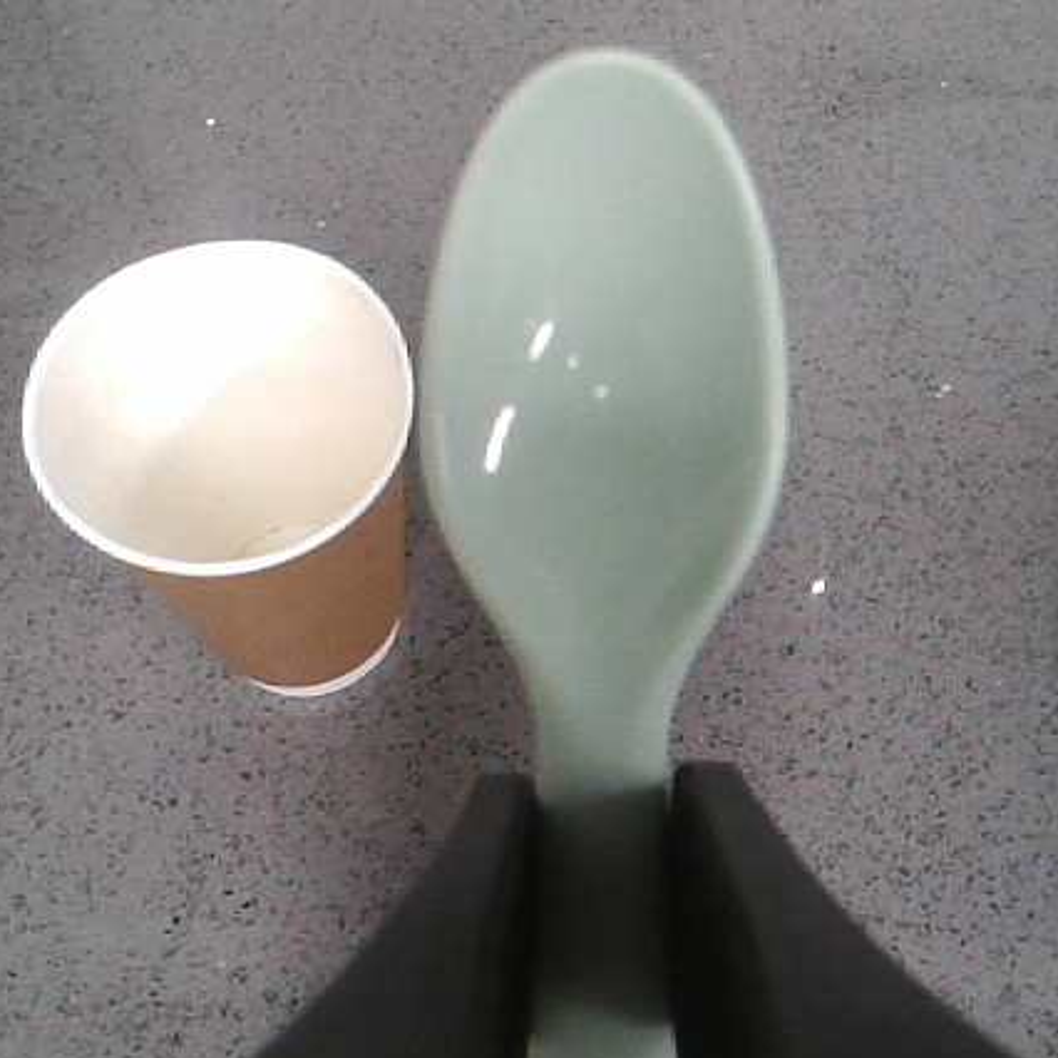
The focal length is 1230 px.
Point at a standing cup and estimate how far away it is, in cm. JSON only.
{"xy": [227, 450], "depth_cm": 34.6}
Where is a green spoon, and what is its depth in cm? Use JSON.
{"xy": [607, 473], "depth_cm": 14.4}
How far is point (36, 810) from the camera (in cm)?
36.1
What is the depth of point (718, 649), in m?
0.39
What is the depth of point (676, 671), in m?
0.13
